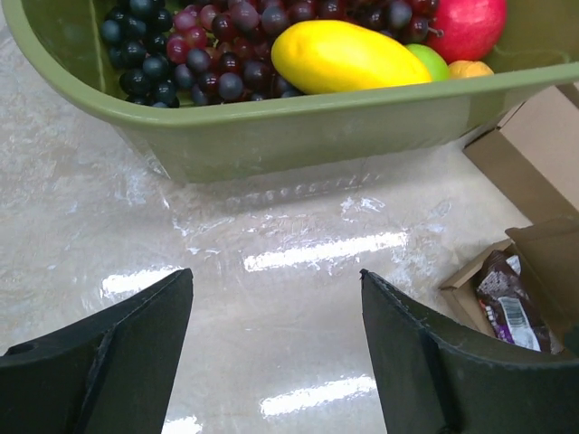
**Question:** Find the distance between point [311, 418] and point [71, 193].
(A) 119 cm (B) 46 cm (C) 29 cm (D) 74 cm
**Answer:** C

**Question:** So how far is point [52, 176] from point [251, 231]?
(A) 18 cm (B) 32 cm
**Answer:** A

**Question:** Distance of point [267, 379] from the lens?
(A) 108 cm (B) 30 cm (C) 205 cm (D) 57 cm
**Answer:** B

